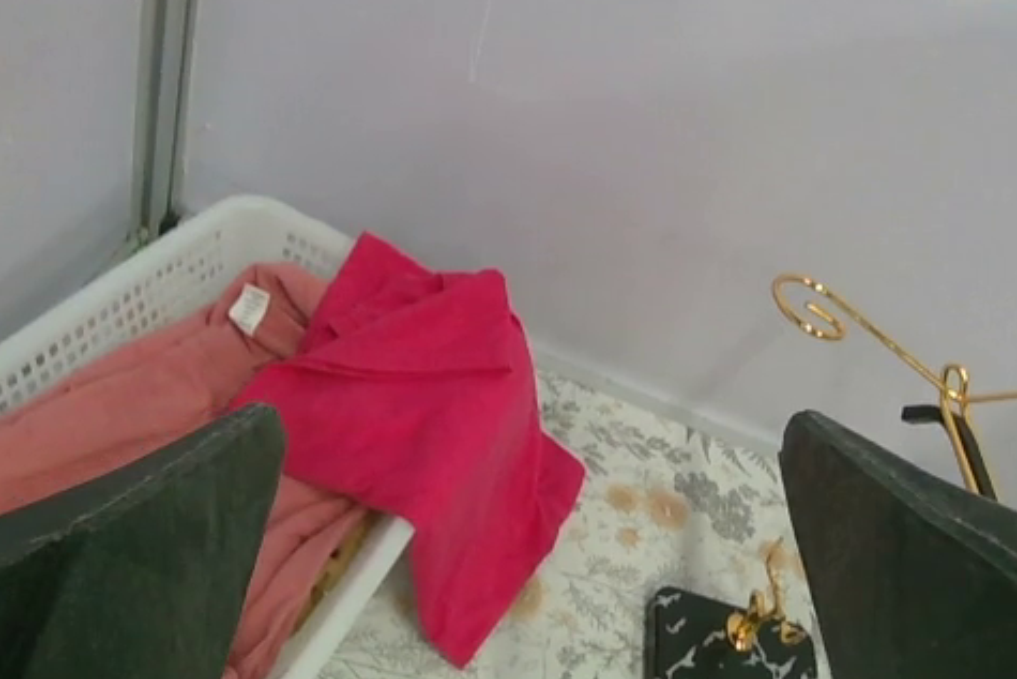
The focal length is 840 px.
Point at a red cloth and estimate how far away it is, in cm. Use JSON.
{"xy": [405, 397], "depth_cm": 57.2}
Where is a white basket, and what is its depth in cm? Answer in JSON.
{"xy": [178, 275], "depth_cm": 60.7}
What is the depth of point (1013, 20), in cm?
55.6
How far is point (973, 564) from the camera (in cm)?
8.5
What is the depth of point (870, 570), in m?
0.111
